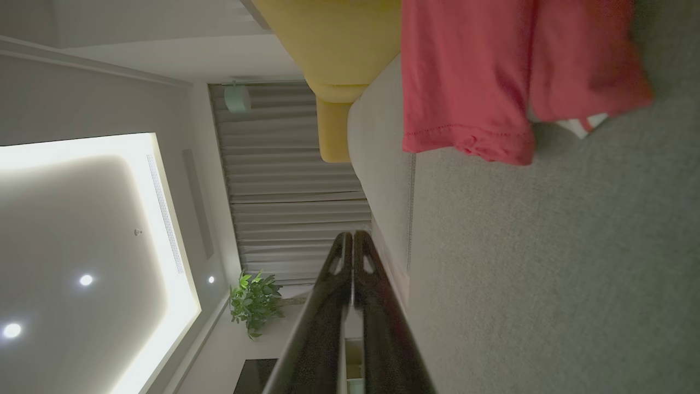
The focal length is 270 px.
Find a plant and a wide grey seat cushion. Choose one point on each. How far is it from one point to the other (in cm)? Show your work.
Plant: pixel (256, 294), depth ≈ 343.5 cm
Wide grey seat cushion: pixel (555, 302), depth ≈ 13.9 cm
Gap in the image plane ≈ 160.1 cm
Depth gap = 343.5 - 13.9 = 329.6 cm
Total distance = √(gap in the image plane² + depth gap²) = √(160.1² + 329.6²) = 366.4 cm
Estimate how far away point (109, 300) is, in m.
2.315
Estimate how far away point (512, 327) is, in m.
0.172
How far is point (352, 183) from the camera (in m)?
3.841
